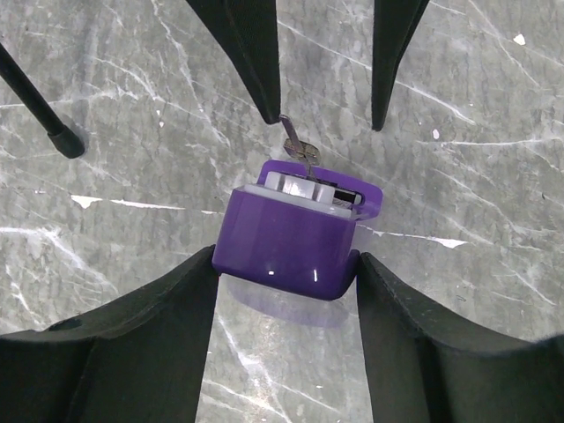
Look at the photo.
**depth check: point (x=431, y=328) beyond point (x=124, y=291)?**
No.

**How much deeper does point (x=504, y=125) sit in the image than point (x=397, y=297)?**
20.1 cm.

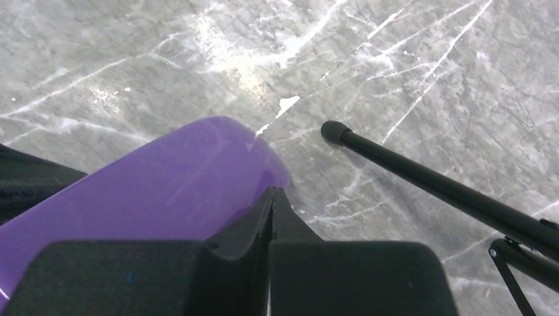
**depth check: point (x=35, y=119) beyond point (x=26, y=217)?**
Yes.

